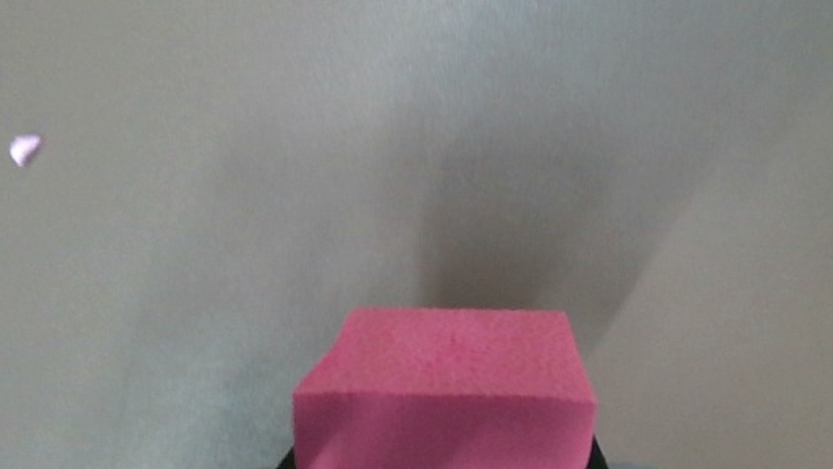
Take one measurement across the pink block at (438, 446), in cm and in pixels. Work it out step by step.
Real span ≈ 5.6 cm
Endpoints: (296, 446), (589, 446)
Span in the image = 589 - 296 = 293 px
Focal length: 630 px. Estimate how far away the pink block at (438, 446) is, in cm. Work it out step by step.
Depth = focal length · real span / span in the image = 630 · 5.6 / 293 = 12.0 cm
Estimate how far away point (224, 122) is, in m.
0.207
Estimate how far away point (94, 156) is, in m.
0.206
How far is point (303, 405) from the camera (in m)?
0.119
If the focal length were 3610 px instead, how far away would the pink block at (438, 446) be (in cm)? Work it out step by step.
Depth = focal length · real span / span in the image = 3610 · 5.6 / 293 = 69.0 cm
